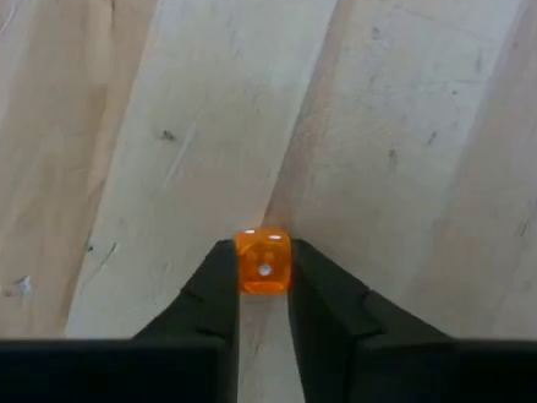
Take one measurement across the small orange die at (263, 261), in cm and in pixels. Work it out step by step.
Real span ≈ 1.6 cm
Endpoints: (261, 230), (266, 293)
Span in pixels = √((266 - 261)² + (293 - 230)²) = 63 px
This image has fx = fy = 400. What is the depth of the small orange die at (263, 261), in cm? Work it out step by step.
Depth = focal length · real span / span in pixels = 400 · 1.6 / 63 = 10.2 cm
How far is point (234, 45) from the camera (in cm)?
9.8
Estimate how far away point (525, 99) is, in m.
0.10
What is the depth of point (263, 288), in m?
0.10
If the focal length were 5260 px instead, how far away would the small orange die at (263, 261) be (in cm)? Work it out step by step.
Depth = focal length · real span / span in pixels = 5260 · 1.6 / 63 = 133.6 cm
